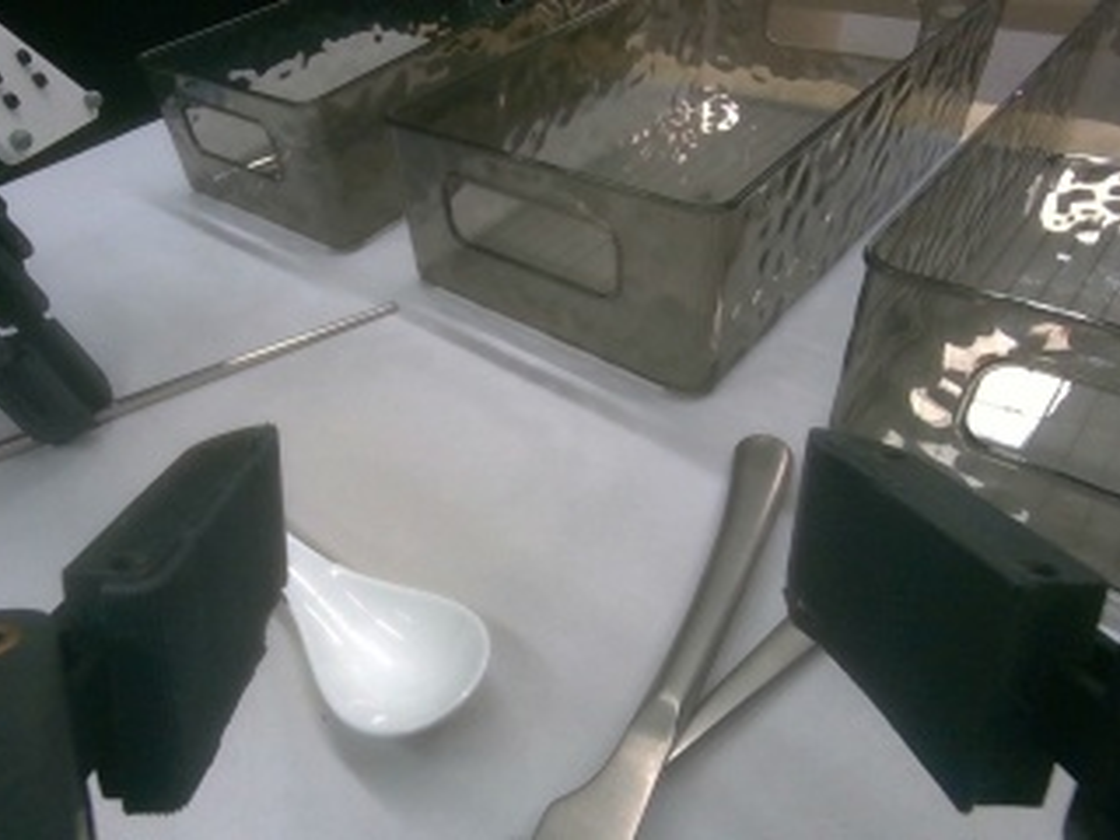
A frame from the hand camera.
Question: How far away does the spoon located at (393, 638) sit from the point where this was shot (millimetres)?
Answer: Roughly 219 millimetres.

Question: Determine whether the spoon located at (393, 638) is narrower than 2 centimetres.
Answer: no

